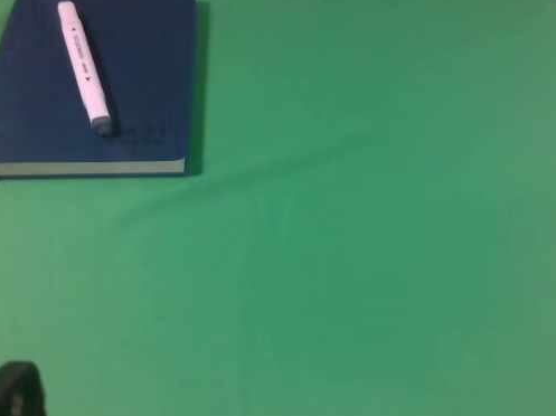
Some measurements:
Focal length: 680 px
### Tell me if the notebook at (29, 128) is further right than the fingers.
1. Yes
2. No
2

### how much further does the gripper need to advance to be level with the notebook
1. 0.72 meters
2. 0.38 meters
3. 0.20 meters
2

